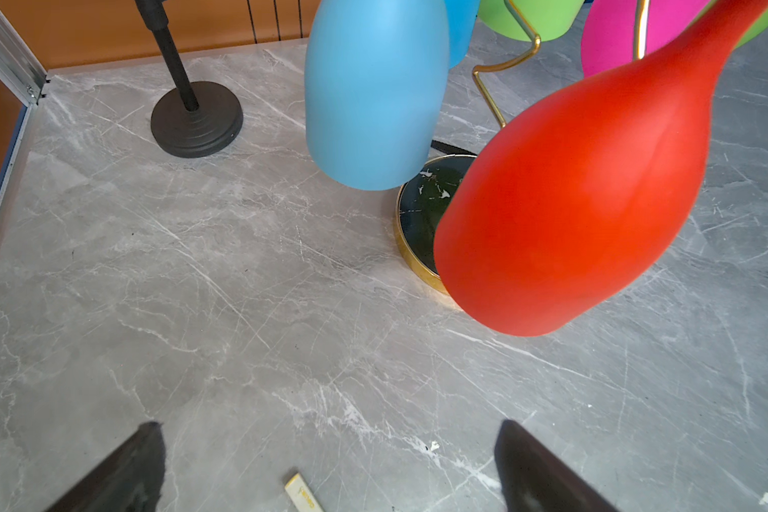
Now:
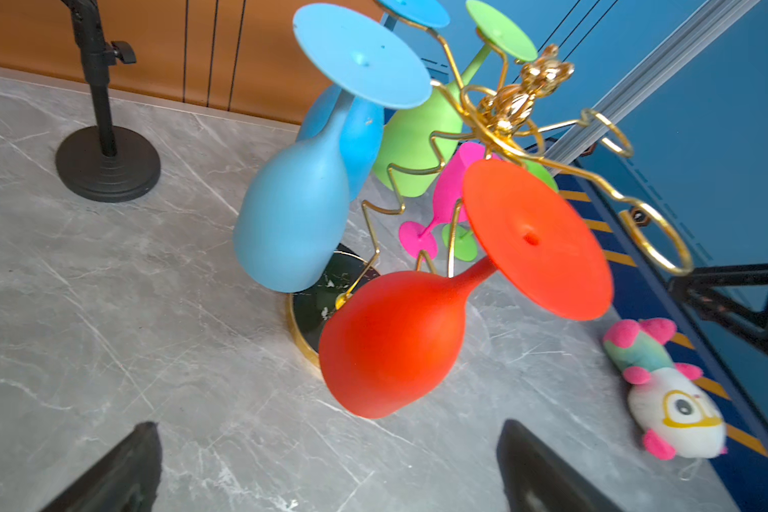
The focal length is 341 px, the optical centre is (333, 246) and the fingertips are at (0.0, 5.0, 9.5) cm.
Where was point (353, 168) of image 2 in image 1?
[451, 2]
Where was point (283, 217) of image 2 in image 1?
[352, 64]
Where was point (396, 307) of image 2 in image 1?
[555, 143]
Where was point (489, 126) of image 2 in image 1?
out of view
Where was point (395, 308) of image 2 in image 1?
[552, 145]
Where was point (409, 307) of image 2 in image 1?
[579, 130]
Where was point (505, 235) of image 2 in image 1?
out of view
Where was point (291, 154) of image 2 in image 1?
out of view
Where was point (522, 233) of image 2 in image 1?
out of view
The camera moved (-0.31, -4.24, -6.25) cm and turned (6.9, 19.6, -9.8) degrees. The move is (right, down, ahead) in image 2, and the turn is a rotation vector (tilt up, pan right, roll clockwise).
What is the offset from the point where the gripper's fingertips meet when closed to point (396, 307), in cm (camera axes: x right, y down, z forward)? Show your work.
Same point in image 1: (555, 143)
Lens distortion: small, but non-square pixels can throw off triangulation
Depth ≈ 19.8 cm
Right of the camera ≈ 3.7 cm
Down from the camera ≈ 3.3 cm
From the fingertips = (right, down, depth) − fingertips = (3.7, 3.3, 19.8) − (0.0, 5.0, 9.5) = (3.7, -1.7, 10.3) cm
Between the fingers? no
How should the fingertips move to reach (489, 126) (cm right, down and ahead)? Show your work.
Same point in image 1: out of view, so can't triangulate
Depth ≈ 22.3 cm
Right of the camera ≈ 10.2 cm
Down from the camera ≈ -7.4 cm
From the fingertips = (right, down, depth) − fingertips = (10.2, -7.4, 22.3) − (0.0, 5.0, 9.5) = (10.2, -12.4, 12.8) cm
Between the fingers? no
